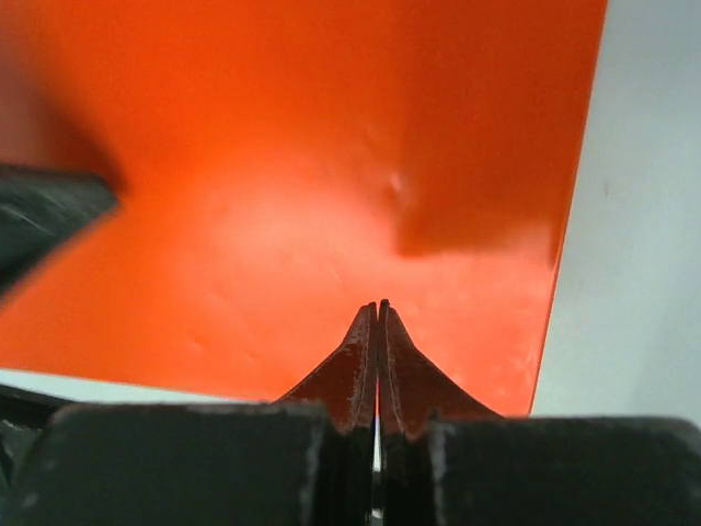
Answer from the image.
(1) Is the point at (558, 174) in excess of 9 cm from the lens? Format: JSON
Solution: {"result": true}
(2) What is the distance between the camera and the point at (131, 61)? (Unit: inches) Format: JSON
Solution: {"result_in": 6.4}
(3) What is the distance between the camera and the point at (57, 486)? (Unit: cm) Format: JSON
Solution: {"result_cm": 3.2}
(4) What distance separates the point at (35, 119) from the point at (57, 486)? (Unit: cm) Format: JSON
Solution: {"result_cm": 18.5}
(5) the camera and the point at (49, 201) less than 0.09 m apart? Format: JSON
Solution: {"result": false}
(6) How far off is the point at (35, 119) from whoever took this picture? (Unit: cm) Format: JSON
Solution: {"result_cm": 17.7}
